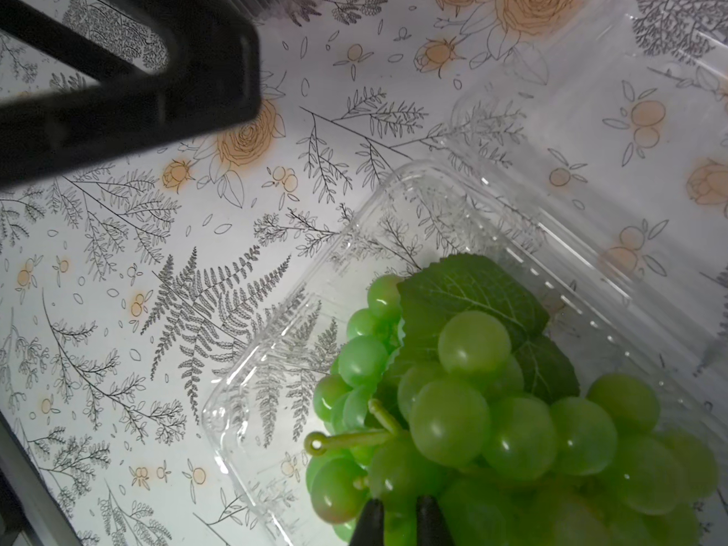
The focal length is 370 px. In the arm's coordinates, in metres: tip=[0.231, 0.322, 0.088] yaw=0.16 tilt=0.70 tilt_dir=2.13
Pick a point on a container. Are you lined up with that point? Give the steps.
Container: pixel (638, 291)
Spot straight below the gripper: (447, 459)
Error right in the image: about 0.080 m
Error up in the image: about 0.066 m
Image right, in the arm's axes = (cos(yaw), sin(yaw)) = (cos(0.16), sin(0.16)) = (0.987, 0.159)
Image up, in the arm's axes = (-sin(yaw), cos(yaw)) = (-0.159, 0.987)
Move = error right * image right + error up * image up = 0.080 * (0.987, 0.159) + 0.066 * (-0.159, 0.987) = (0.068, 0.078) m
New position = tip + move = (0.231, 0.322) + (0.068, 0.078) = (0.299, 0.400) m
Distance to move = sqrt(0.068^2 + 0.078^2) = 0.103 m
Lined up (within 0.02 m)? 0.103 >= 0.02, so no
